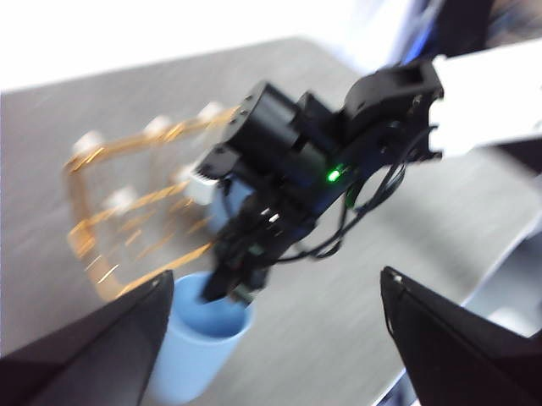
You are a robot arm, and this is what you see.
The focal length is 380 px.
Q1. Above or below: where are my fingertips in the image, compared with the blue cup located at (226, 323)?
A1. above

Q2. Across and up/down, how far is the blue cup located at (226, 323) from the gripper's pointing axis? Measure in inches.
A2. 2.0 in left / 7.0 in down

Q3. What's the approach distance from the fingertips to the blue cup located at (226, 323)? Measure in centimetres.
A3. 20.8 cm

